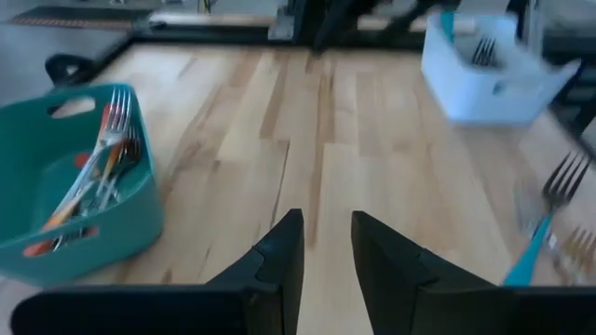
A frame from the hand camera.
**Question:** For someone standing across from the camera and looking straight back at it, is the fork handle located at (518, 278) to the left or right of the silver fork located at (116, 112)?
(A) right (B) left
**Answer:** (B) left

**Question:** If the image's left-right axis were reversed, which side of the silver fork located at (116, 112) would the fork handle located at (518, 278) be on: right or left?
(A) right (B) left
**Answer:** (B) left

